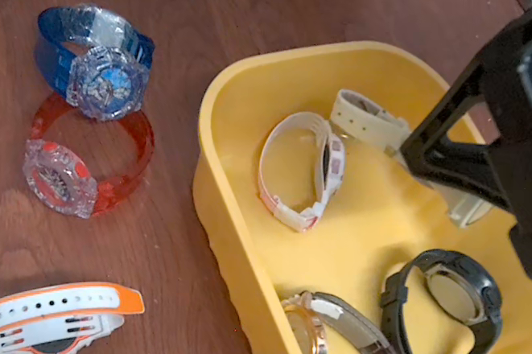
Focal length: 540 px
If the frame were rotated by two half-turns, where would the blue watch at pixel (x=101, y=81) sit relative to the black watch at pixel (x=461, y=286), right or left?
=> Left.
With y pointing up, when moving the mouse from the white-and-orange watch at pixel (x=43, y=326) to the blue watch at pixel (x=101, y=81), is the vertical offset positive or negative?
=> Positive.
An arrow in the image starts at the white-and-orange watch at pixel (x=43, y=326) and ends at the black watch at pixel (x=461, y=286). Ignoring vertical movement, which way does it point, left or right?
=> Right.
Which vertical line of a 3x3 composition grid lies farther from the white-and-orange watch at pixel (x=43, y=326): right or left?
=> Right.
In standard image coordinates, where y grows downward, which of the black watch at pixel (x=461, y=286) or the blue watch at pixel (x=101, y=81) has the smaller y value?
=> The blue watch.
